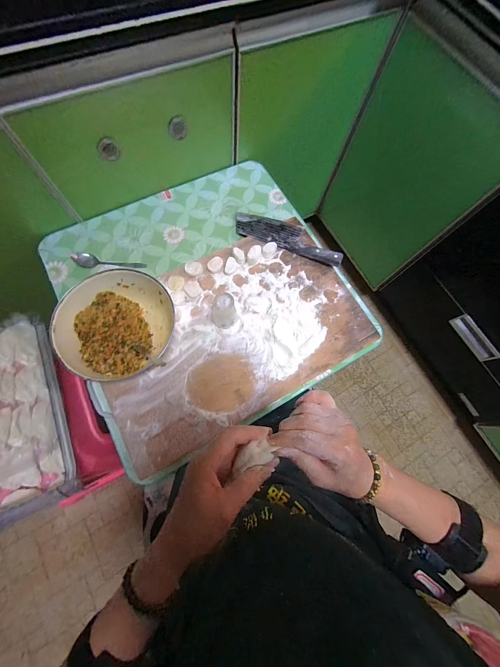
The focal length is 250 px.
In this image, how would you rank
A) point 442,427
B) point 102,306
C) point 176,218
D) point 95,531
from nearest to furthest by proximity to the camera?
point 102,306 → point 176,218 → point 95,531 → point 442,427

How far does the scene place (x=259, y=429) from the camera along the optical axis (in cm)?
26.8

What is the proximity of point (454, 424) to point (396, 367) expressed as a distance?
1.019 ft

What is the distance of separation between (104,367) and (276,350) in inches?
12.65

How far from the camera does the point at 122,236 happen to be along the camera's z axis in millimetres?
605

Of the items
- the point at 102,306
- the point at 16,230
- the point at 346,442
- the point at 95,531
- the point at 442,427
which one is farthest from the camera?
the point at 442,427

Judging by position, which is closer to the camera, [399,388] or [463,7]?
[463,7]

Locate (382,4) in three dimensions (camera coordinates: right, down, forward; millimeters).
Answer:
(295, -732, 560)

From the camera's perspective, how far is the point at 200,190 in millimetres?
656

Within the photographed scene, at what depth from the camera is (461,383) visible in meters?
0.94

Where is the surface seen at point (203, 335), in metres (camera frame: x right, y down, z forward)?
(-0.098, 0.004, 0.524)

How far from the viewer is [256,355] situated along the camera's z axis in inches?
20.46

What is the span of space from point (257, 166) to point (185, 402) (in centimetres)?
64.0

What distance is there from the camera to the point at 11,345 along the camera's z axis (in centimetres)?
51.5

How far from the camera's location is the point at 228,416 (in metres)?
0.48

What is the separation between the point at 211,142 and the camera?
0.70m

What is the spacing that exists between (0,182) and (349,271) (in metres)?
1.18

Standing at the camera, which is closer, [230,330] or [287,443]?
[287,443]

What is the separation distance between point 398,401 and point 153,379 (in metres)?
0.98

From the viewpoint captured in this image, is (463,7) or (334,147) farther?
(334,147)

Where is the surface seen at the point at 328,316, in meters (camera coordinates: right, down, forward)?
(0.172, -0.037, 0.554)

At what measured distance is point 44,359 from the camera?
50.6cm

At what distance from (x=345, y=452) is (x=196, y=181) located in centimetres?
71.1
